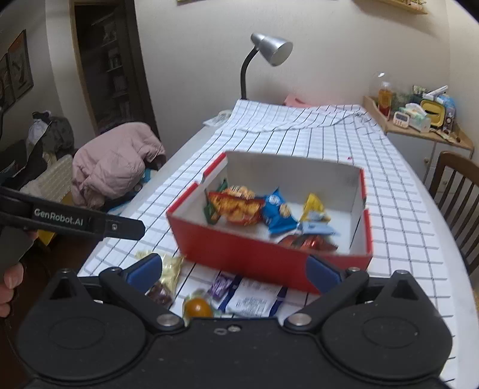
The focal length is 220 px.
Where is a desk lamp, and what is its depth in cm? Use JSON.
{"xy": [275, 50], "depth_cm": 70.9}
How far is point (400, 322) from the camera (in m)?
0.046
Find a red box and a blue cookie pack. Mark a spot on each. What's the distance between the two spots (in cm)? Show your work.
Red box: pixel (247, 251), depth ≈ 28.0 cm
Blue cookie pack: pixel (278, 219), depth ≈ 38.8 cm
Difference in the image plane ≈ 7.0 cm
Depth difference = 38.8 - 28.0 = 10.8 cm
Straight-line distance = √(difference in the image plane² + depth difference²) = √(7.0² + 10.8²) = 12.9 cm
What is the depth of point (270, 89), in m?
1.086
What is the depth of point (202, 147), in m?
0.759
